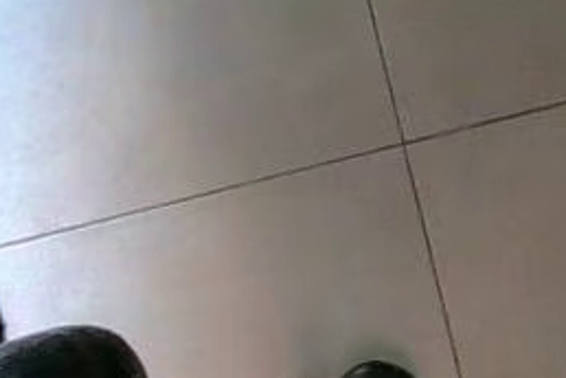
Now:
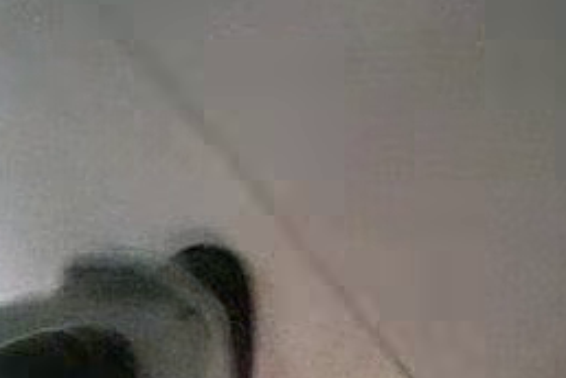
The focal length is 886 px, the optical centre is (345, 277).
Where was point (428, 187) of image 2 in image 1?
out of view
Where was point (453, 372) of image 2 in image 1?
out of view
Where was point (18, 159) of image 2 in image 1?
[289, 356]
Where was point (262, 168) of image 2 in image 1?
out of view
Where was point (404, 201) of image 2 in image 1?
out of view
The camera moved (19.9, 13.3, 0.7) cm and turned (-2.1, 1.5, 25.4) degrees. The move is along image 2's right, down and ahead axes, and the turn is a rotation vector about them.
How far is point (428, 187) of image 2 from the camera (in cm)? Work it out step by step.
Same point in image 1: out of view, so can't triangulate
Depth by eye ≈ 62.6 cm
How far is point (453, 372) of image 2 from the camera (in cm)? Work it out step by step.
Same point in image 1: out of view, so can't triangulate
Depth by eye ≈ 64.0 cm
